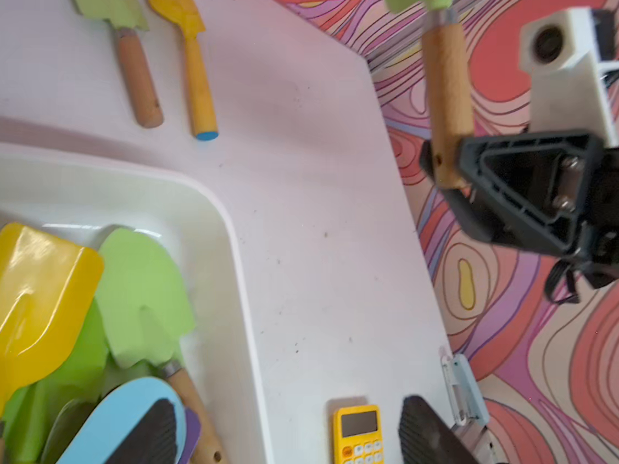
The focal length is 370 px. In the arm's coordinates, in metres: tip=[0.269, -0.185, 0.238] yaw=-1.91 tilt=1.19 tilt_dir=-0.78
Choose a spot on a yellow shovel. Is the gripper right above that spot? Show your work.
Yellow shovel: at (182, 18)
Where the gripper would land: (35, 429)
Offset right in the image ≈ 0.023 m
Offset up in the image ≈ 0.362 m
Image right, in the arm's axes = (cos(yaw), sin(yaw)) = (cos(-1.91), sin(-1.91)) = (-0.333, -0.943)
Image up, in the arm's axes = (-sin(yaw), cos(yaw)) = (0.943, -0.333)
Move = offset right * image right + offset up * image up = 0.023 * (-0.333, -0.943) + 0.362 * (0.943, -0.333) = (0.334, -0.142) m
Target = tip + move = (0.269, -0.185) + (0.334, -0.142) = (0.603, -0.327) m
Distance to move = sqrt(0.334^2 + (-0.142)^2) = 0.363 m
Lined up (within 0.02 m)? 0.363 >= 0.02, so no
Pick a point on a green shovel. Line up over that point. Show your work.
Green shovel: at (107, 1)
Where the gripper would land: (35, 429)
Offset right in the image ≈ -0.043 m (as if seen from straight overhead; perspective puts the point's pixel right of the landing spot)
Offset up in the image ≈ 0.329 m
Image right, in the arm's axes = (cos(yaw), sin(yaw)) = (cos(-1.91), sin(-1.91)) = (-0.333, -0.943)
Image up, in the arm's axes = (-sin(yaw), cos(yaw)) = (0.943, -0.333)
Move = offset right * image right + offset up * image up = -0.043 * (-0.333, -0.943) + 0.329 * (0.943, -0.333) = (0.325, -0.069) m
Target = tip + move = (0.269, -0.185) + (0.325, -0.069) = (0.594, -0.254) m
Distance to move = sqrt(0.325^2 + (-0.069)^2) = 0.332 m
Lined up before moving (within 0.02 m)? 0.332 >= 0.02, so no
